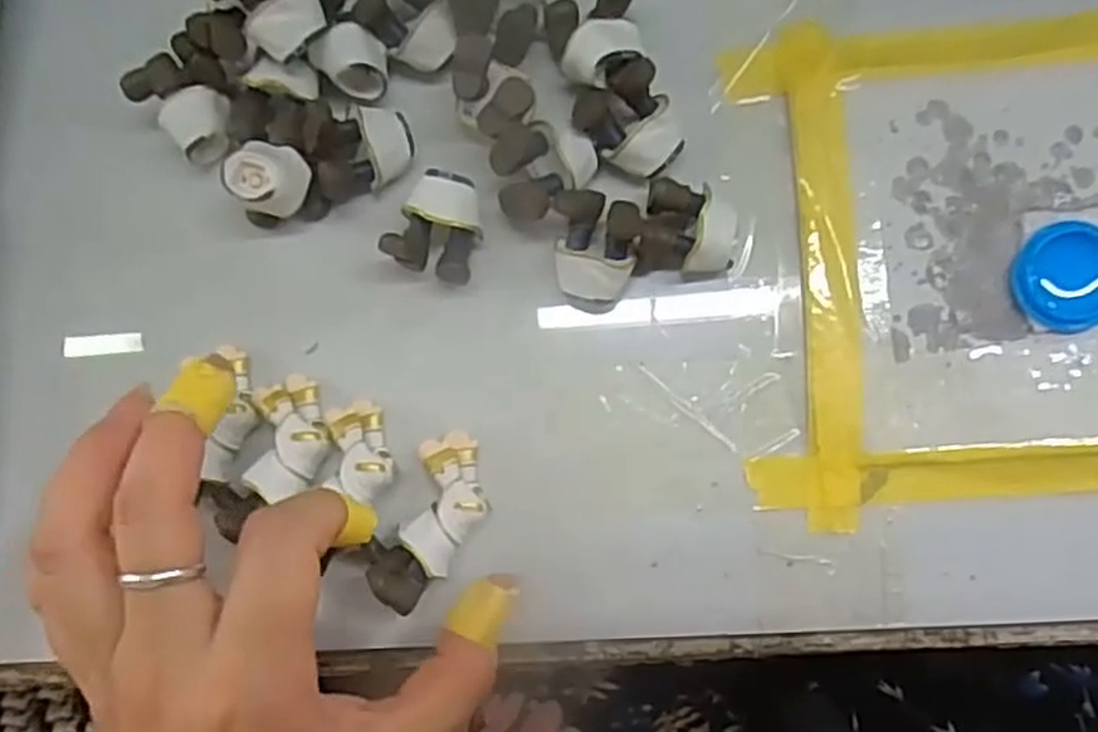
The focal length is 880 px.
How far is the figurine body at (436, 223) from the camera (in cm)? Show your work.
Opposite edges: (452, 172), (415, 272)
Actual size ≈ 3.1 cm
Size in the image = √((452 − 415)² + (272 − 172)²) = 107 px
Depth = focal length × actual size / size in the image = 880 × 3.1 / 107 = 25.5 cm
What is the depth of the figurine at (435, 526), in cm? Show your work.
Opposite edges: (473, 439), (392, 611)
Actual size ≈ 5.4 cm
Size in the image = √((473 − 392)² + (611 − 439)²) = 190 px
Depth = focal length × actual size / size in the image = 880 × 5.4 / 190 = 25.0 cm
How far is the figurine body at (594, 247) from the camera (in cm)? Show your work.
Opposite edges: (595, 193), (595, 313)
Actual size ≈ 3.5 cm
Size in the image = 313 − 193 = 120 px
Depth = focal length × actual size / size in the image = 880 × 3.5 / 120 = 25.7 cm
